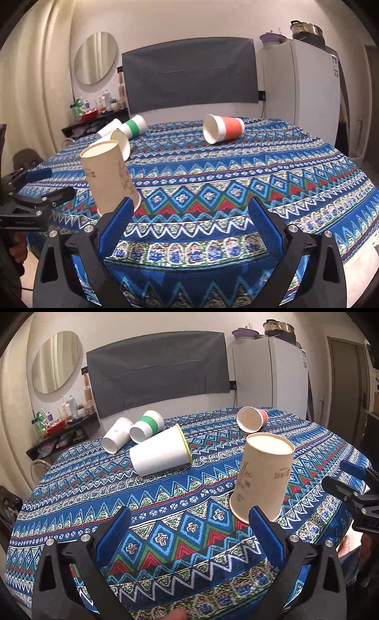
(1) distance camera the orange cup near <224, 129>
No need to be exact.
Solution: 13 in.
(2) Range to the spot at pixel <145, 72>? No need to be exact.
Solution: 42 in.
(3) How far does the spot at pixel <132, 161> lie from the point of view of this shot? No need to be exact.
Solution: 12 in.
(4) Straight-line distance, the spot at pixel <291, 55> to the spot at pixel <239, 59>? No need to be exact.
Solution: 20 in.
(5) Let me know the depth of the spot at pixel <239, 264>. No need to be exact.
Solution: 4 in.
